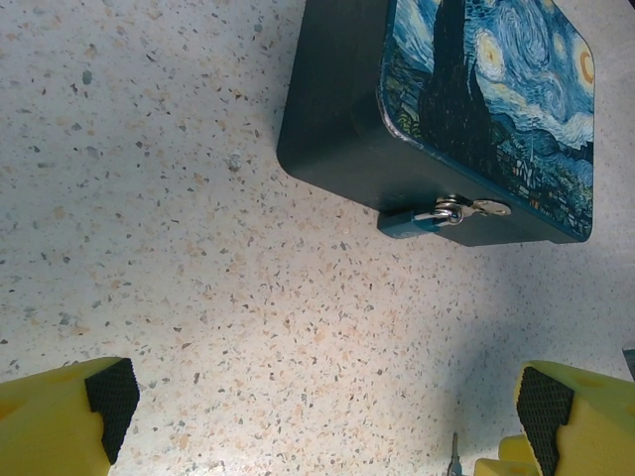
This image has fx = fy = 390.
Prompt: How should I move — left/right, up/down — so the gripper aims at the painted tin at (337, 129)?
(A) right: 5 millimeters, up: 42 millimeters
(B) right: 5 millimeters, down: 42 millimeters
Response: A

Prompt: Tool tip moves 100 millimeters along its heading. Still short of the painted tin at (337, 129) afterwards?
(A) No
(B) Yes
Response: A

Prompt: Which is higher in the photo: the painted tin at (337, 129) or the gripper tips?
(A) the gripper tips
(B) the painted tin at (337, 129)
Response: B

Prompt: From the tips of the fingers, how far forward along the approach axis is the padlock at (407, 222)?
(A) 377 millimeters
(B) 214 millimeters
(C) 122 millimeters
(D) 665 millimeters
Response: C

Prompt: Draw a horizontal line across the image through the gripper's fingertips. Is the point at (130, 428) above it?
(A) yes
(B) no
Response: B

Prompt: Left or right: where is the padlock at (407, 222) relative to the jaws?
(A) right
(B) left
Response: A

